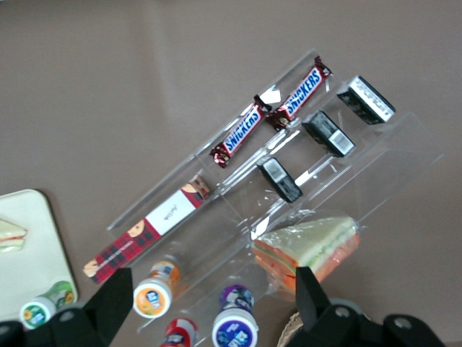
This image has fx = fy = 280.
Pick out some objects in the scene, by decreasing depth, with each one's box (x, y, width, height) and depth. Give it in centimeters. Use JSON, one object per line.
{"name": "white tray", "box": [0, 189, 77, 132], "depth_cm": 58.5}
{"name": "wrapped sandwich", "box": [0, 219, 27, 34], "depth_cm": 57.7}
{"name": "clear plastic tray", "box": [108, 51, 334, 295], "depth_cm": 56.3}
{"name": "green labeled bottle", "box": [19, 281, 57, 49], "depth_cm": 50.5}
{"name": "snickers candy bar", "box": [210, 97, 61, 71], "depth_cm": 49.5}
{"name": "snickers candy bar", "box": [266, 56, 65, 75], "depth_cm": 47.2}
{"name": "red plaid cookie box", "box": [83, 175, 126, 108], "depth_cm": 44.6}
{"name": "snickers candy bar", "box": [258, 158, 44, 44], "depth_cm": 40.1}
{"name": "orange labeled bottle", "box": [134, 260, 46, 59], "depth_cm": 39.7}
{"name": "snickers candy bar", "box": [302, 111, 53, 47], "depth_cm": 39.1}
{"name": "snickers candy bar", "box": [338, 75, 58, 49], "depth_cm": 38.5}
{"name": "purple labeled bottle", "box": [212, 285, 46, 62], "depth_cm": 33.4}
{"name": "wrapped sandwich", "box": [253, 217, 106, 76], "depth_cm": 33.2}

